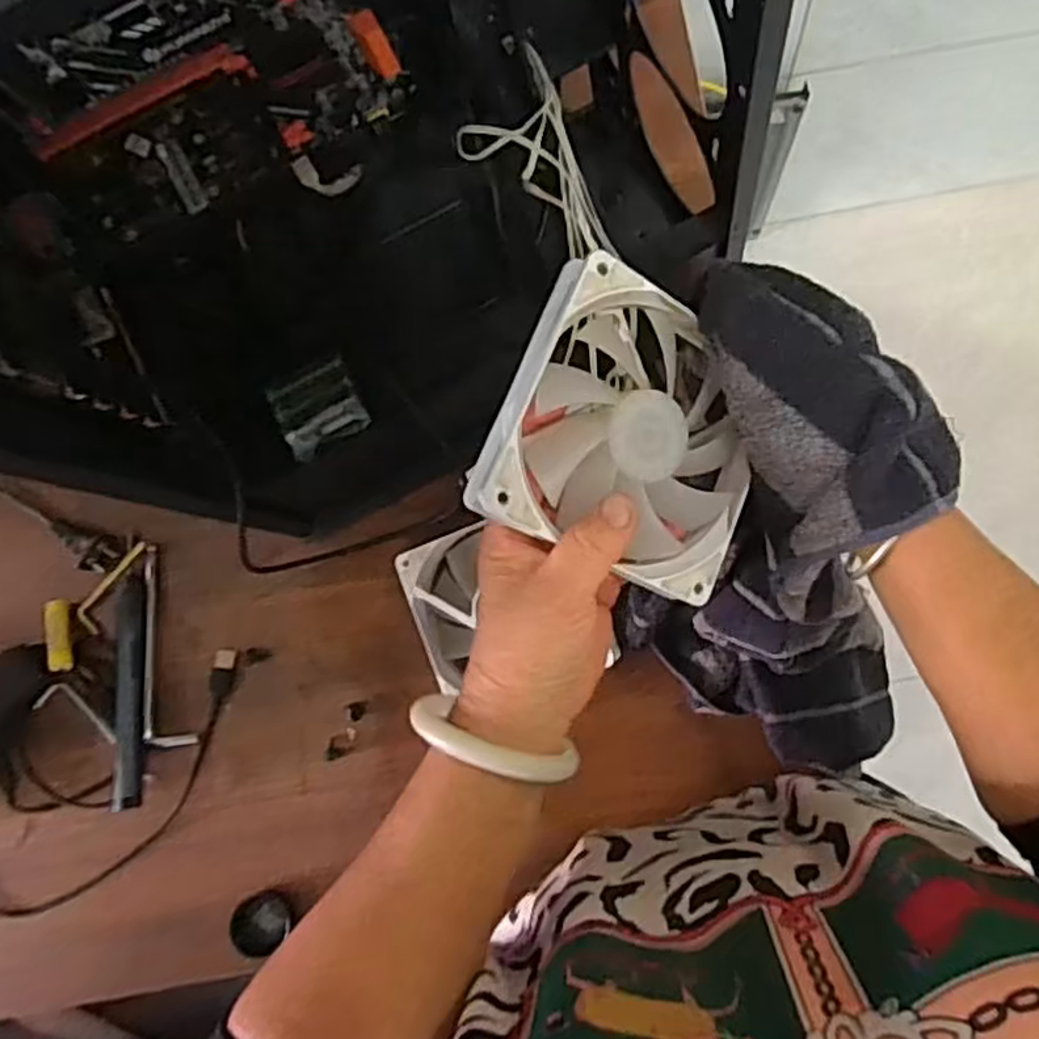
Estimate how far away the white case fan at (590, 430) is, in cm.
37.2
